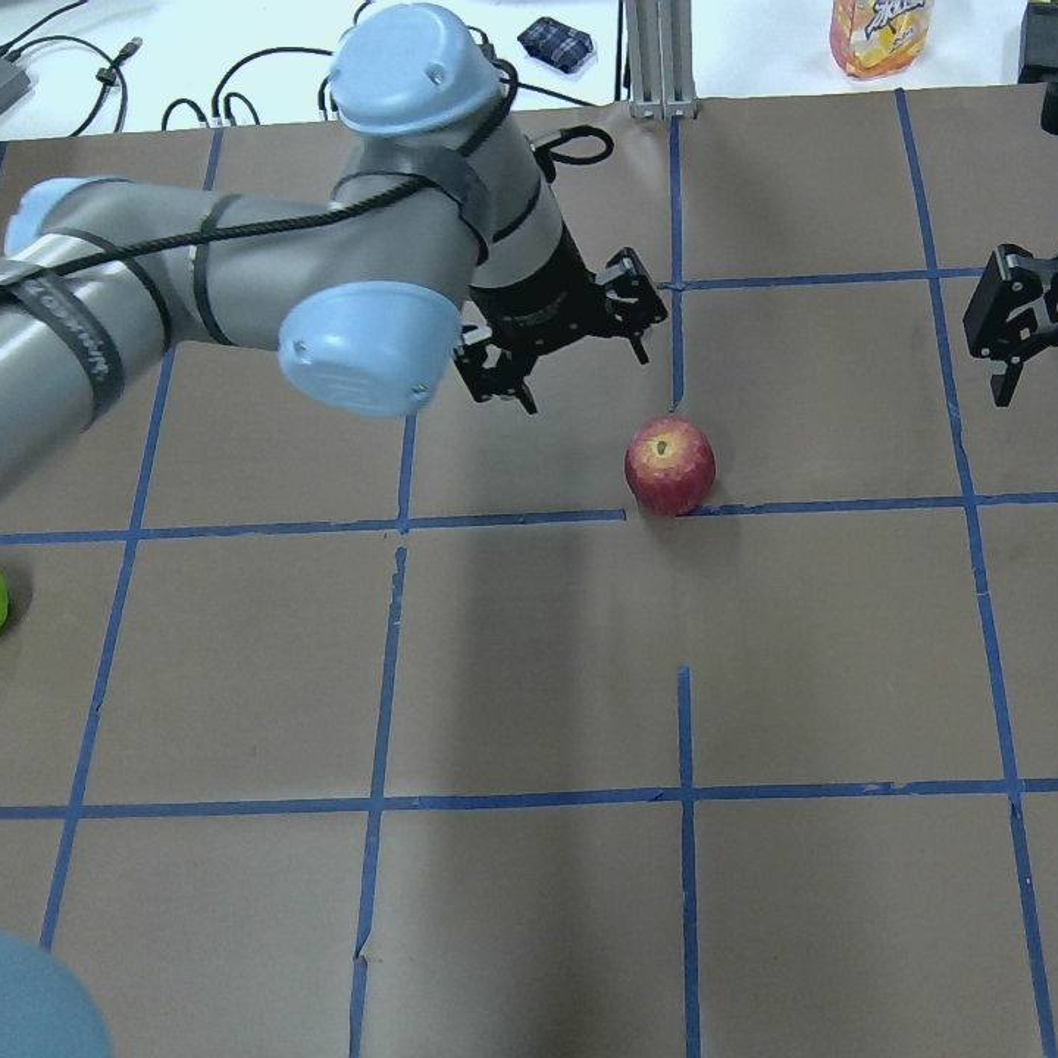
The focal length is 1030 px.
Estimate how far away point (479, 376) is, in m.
0.71
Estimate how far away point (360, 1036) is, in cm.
72.7
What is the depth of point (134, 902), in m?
0.77
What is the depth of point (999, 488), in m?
0.87
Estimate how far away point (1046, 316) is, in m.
0.55
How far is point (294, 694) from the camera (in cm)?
83.5
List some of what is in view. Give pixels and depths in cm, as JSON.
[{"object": "red yellow apple", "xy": [669, 460], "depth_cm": 83.0}, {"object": "dark checkered pouch", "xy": [563, 47], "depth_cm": 121.0}, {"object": "black power adapter", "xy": [1044, 25], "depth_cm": 117.3}, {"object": "black cable bundle", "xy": [232, 99], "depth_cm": 118.7}, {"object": "orange juice bottle", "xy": [869, 38], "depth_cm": 114.4}, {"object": "aluminium frame post", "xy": [660, 33], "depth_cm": 97.4}]
